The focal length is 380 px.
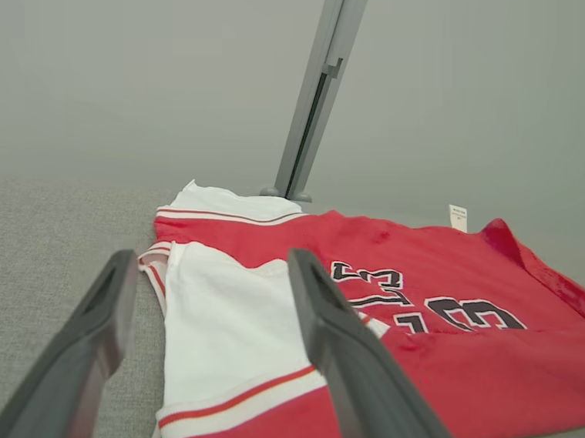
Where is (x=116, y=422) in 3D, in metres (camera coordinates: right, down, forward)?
(-0.082, 0.097, 0.161)

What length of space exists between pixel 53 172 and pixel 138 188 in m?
0.391

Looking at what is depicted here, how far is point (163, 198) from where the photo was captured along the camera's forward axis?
36.9 centimetres

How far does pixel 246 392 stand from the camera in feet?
0.592

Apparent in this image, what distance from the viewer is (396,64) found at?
0.714 meters

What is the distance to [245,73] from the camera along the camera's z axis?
65.4cm

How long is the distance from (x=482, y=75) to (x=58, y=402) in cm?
85.4

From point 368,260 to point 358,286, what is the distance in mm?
55

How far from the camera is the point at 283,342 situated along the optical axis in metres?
0.218

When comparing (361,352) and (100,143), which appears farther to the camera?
(100,143)

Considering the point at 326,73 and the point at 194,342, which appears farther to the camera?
the point at 326,73

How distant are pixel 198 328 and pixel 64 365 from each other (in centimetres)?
15.6

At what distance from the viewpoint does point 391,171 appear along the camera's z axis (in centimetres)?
81.8

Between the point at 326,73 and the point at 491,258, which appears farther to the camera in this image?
the point at 326,73

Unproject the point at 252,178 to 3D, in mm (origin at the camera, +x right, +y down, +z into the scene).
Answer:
(-80, -81, 754)

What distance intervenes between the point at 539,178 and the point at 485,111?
0.228m

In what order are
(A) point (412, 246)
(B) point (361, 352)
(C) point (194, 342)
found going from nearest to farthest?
(B) point (361, 352)
(C) point (194, 342)
(A) point (412, 246)

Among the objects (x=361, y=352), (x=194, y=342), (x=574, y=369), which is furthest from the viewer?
(x=574, y=369)

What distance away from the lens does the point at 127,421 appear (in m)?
0.163

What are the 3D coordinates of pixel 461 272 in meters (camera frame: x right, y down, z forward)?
(0.148, 0.049, 0.363)

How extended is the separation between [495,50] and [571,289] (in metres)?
0.527

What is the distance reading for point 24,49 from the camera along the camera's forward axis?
1.771 ft

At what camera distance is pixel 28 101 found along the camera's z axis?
57.6 cm
